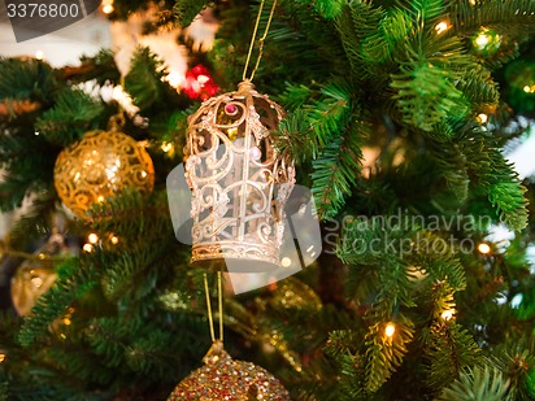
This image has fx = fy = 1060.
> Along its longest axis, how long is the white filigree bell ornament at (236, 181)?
It comes to about 4.5 in.
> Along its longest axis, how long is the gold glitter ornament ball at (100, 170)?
It comes to about 2.8 in.
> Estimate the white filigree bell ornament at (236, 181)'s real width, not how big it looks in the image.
About 2.5 in.
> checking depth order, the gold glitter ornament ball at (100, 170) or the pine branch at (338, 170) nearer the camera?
The pine branch sits closer.
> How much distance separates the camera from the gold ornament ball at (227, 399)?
About 26.1 in.
